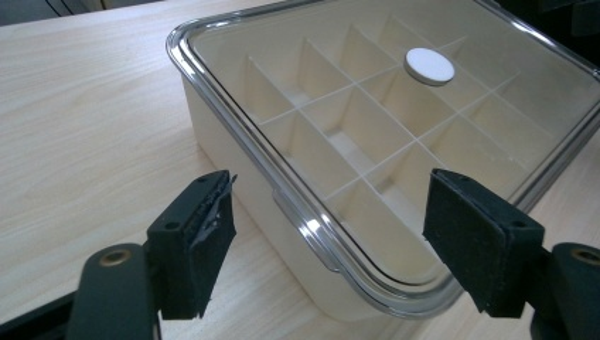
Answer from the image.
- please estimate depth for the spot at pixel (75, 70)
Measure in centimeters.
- 25.3 cm
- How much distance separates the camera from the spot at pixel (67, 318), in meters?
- 0.061 m
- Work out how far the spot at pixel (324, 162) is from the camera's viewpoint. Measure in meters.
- 0.208 m
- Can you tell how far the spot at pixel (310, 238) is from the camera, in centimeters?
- 12.6 cm
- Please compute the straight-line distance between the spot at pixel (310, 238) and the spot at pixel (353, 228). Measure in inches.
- 3.7 in
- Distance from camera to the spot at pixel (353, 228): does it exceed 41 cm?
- no
